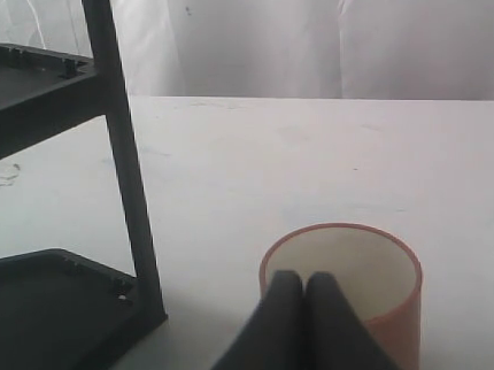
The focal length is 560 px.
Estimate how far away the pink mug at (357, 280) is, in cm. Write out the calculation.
Actual size ≈ 8.6 cm
Endpoints: (283, 237), (420, 317)
Apparent size = √((420 - 283)² + (317 - 237)²) = 159 px
Distance from the camera = focal length × actual size / apparent size = 560 × 8.6 / 159 = 30.3 cm
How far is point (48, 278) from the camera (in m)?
0.44
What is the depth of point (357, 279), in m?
0.33
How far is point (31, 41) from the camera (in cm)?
88.1
